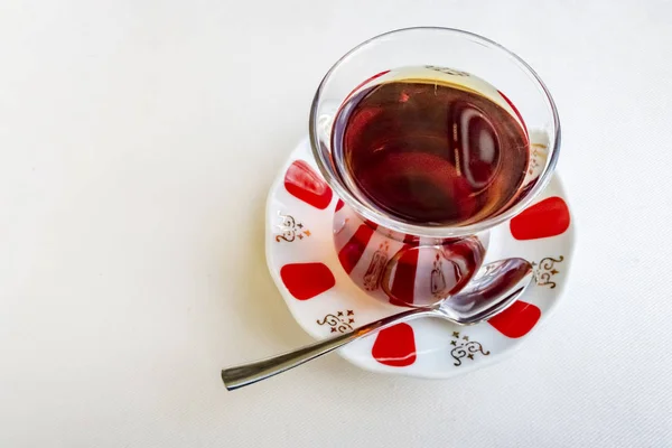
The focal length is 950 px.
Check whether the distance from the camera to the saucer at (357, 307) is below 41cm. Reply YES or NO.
YES
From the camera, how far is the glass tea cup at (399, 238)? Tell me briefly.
About 28.3cm from the camera.
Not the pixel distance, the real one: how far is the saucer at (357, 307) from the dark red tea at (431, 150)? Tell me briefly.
Close to 5.4cm.
